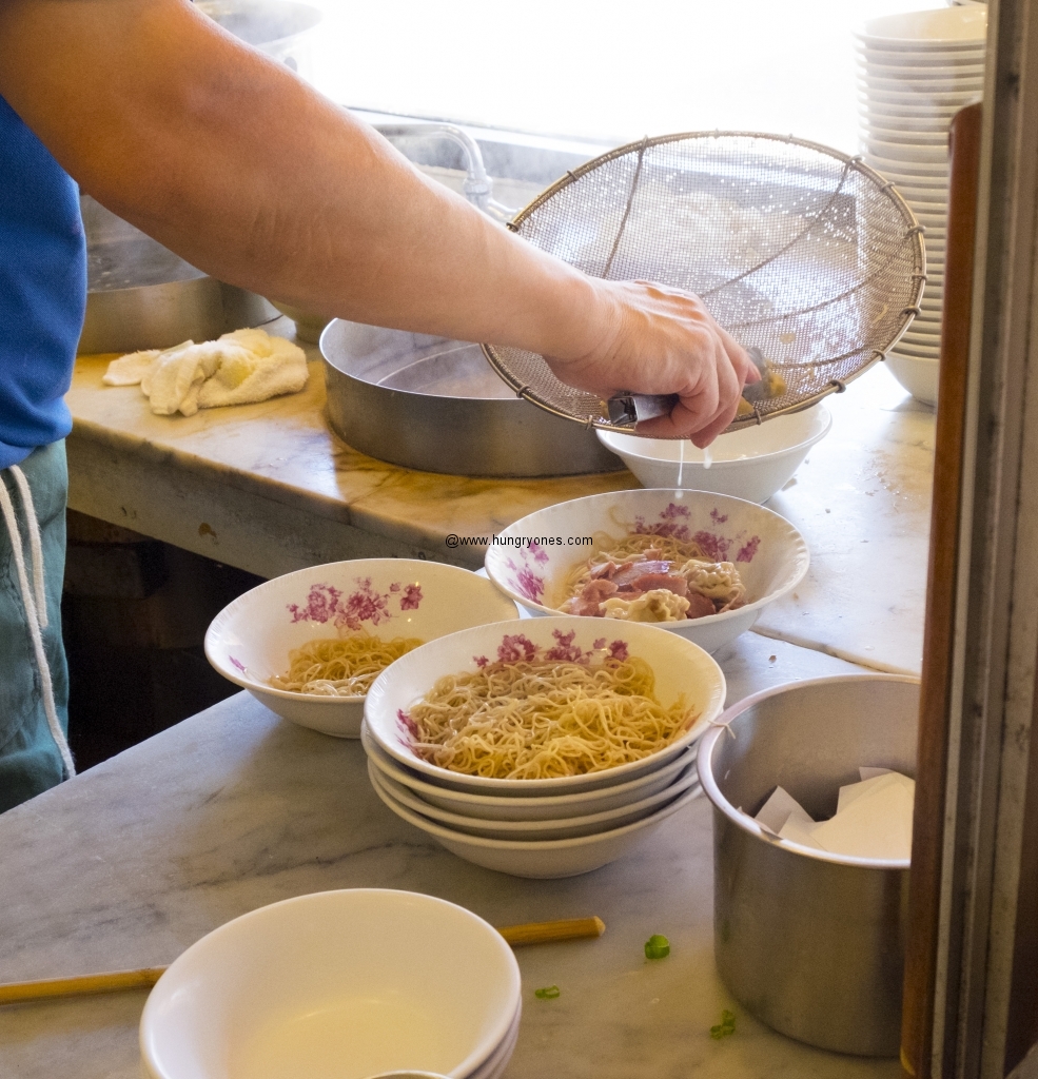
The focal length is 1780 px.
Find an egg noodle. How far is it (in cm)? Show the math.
Pixel: (544, 718)
Opposite edges: (412, 726), (688, 709)
Span in pixels = sqrt((688 - 412)**2 + (726 - 709)**2) = 277 px
True span ~ 15.2 cm
Depth = focal length * true span / span in pixels = 1780 * 15.2 / 277 = 97.7 cm
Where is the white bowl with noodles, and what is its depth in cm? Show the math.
Pixel: (548, 644)
Opposite edges: (364, 706), (723, 680)
Span in pixels = sqrt((723 - 364)**2 + (706 - 680)**2) = 360 px
True span ~ 20.3 cm
Depth = focal length * true span / span in pixels = 1780 * 20.3 / 360 = 100.4 cm
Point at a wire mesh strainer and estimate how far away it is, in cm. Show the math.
Pixel: (739, 258)
Opposite edges: (509, 226), (923, 265)
Span in pixels = sqrt((923 - 509)**2 + (265 - 226)**2) = 416 px
True span ~ 31.8 cm
Depth = focal length * true span / span in pixels = 1780 * 31.8 / 416 = 136.1 cm
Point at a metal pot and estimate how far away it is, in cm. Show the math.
Pixel: (803, 895)
Opposite edges: (806, 681), (816, 1043)
Span in pixels = sqrt((816 - 806)**2 + (1043 - 681)**2) = 362 px
True span ~ 17.1 cm
Depth = focal length * true span / span in pixels = 1780 * 17.1 / 362 = 84.1 cm
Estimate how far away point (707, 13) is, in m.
1.83
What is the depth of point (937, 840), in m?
0.71
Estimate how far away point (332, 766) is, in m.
1.04
